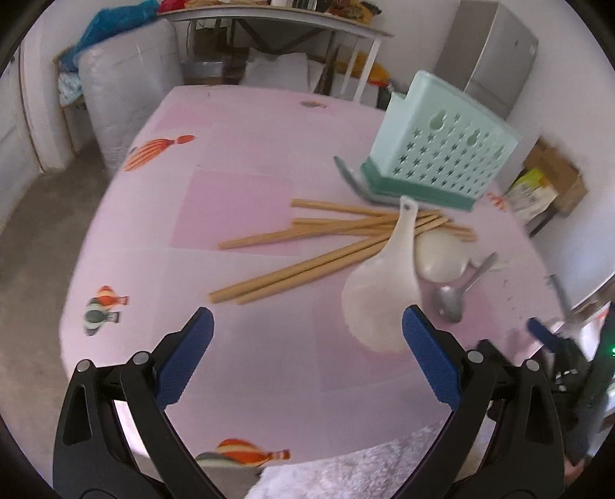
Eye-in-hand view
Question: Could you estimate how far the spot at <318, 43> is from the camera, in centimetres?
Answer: 138.6

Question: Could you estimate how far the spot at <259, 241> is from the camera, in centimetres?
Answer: 17.8

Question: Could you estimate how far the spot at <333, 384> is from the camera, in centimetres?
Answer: 12.6

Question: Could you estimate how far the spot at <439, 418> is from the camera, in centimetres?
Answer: 11.8

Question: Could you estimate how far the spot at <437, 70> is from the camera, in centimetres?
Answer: 157.0

